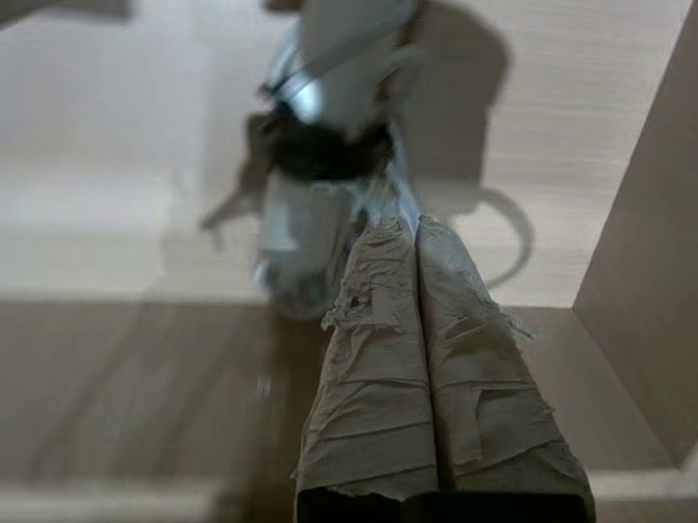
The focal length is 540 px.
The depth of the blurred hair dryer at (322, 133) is 188 millimeters.
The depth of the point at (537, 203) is 276 millimeters.
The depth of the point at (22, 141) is 252 millimeters.
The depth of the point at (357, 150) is 192 millimeters.
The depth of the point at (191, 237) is 283 millimeters.
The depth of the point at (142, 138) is 253 millimeters.
